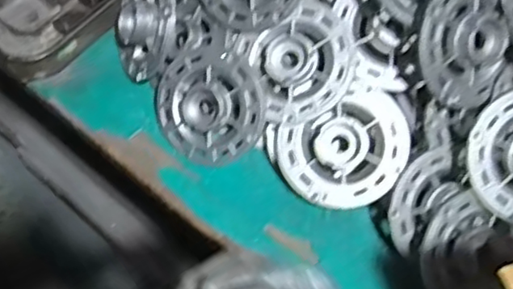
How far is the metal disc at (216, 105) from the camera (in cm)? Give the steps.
Opposite edges: (210, 45), (210, 165)
Physical size ≈ 11.2 cm
Size in the image = 165 − 45 = 120 px
Focal length ≈ 610 px
Depth = focal length × physical size / size in the image = 610 × 11.2 / 120 = 56.9 cm
